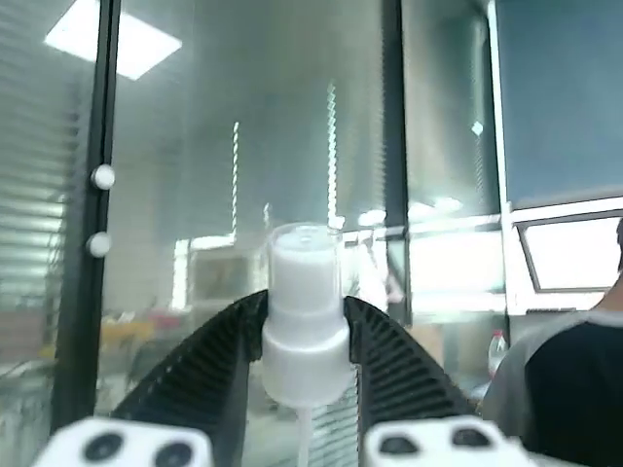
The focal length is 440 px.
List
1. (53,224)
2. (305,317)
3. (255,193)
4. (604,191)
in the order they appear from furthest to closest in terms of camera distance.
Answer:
(604,191)
(255,193)
(53,224)
(305,317)

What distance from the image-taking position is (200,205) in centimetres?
77.7

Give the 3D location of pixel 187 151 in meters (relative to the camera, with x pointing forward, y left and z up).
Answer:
(0.763, 0.229, 0.143)

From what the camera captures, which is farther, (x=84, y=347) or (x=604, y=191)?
(x=604, y=191)

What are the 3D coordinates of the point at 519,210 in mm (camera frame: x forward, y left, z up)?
(2086, -945, 110)

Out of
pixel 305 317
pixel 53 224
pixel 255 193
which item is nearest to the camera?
pixel 305 317

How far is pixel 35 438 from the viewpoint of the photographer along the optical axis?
57.8 cm

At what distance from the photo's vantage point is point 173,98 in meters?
0.745

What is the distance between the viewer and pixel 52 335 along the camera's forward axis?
0.599 m

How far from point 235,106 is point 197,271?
1.066 feet

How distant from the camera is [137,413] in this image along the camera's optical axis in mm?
83

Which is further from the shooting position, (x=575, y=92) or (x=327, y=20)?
(x=575, y=92)

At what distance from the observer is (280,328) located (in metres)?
0.124

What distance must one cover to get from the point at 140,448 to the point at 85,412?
667mm

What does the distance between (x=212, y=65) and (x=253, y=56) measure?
0.110 meters

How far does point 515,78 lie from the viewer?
2.135 metres

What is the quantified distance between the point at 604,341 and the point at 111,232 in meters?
0.840

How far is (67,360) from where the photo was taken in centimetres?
61.1

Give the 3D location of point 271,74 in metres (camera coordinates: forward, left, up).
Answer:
(0.920, 0.102, 0.334)

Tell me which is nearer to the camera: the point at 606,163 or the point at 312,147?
the point at 312,147

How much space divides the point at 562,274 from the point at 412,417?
2210 mm

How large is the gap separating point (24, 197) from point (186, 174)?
24.5 centimetres

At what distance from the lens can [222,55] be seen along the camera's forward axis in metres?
0.825
